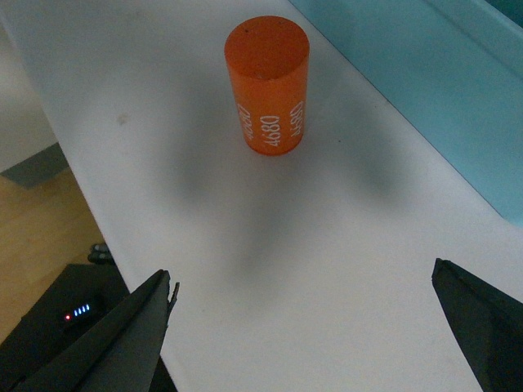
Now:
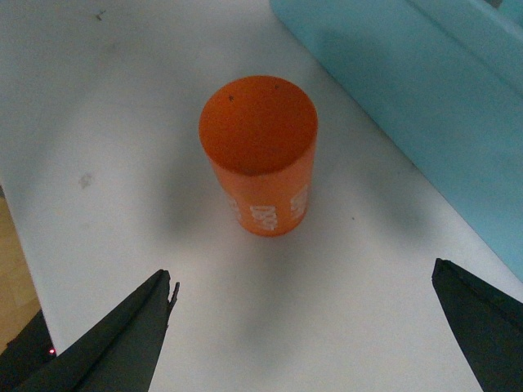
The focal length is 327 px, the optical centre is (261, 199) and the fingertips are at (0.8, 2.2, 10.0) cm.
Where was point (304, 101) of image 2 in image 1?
[299, 32]
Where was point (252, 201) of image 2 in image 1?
[262, 110]
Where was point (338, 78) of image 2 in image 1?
[325, 34]
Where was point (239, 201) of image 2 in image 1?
[252, 110]
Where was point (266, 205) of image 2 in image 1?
[272, 115]
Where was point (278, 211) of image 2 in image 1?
[281, 122]
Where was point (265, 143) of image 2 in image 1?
[271, 57]
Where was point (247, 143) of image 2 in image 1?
[259, 60]
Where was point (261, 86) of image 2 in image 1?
[269, 23]
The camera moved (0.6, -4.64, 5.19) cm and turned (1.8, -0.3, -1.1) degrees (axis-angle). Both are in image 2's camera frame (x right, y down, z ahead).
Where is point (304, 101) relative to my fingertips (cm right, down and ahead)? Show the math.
Same point in image 1: (299, 32)
Lens distortion: small
With the camera's turn undone = (299, 32) rotated by (-1.8, 0.3, 1.1) degrees = (303, 45)
Parallax in y = 45 - 101 = -56 px
Pixels from centre = 45 - 199 = -154 px
Depth = (focal length × move down - pixels from centre × move ahead) / parallax = (327 × (-4.64) - (-154) × 5.19) / (-56) = (-1517.28 - (-799.26)) / (-56) = -718.02 / (-56) = 12.8 cm
Right of the camera = (x - centre x) × depth / focal length = (304 - 261) × 12.8 / 327 = 1.7 cm
Down from the camera = (y - centre y) × depth / focal length = (101 - 199) × 12.8 / 327 = -3.8 cm
Offset = (right, down, depth) - fingertips = (1.7, -3.8, 12.8) - (0.8, 2.2, 10.0) = (0.9, -6.0, 2.8) cm
Would the fingertips close on that exact spot? no
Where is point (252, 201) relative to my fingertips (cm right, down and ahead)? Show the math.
Same point in image 1: (262, 110)
Lens distortion: small
With the camera's turn undone = (262, 110) rotated by (-1.8, 0.3, 1.1) degrees = (265, 121)
Parallax in y = 121 - 201 = -80 px
Pixels from centre = 121 - 199 = -78 px
Depth = (focal length × move down - pixels from centre × move ahead) / parallax = (327 × (-4.64) - (-78) × 5.19) / (-80) = (-1517.28 - (-404.82)) / (-80) = -1112.46 / (-80) = 13.9 cm
Right of the camera = (x - centre x) × depth / focal length = (252 - 261) × 13.9 / 327 = -0.4 cm
Down from the camera = (y - centre y) × depth / focal length = (201 - 199) × 13.9 / 327 = 0.1 cm
Offset = (right, down, depth) - fingertips = (-0.4, 0.1, 13.9) - (0.8, 2.2, 10.0) = (-1.2, -2.1, 3.9) cm
Would the fingertips close on that exact spot? no
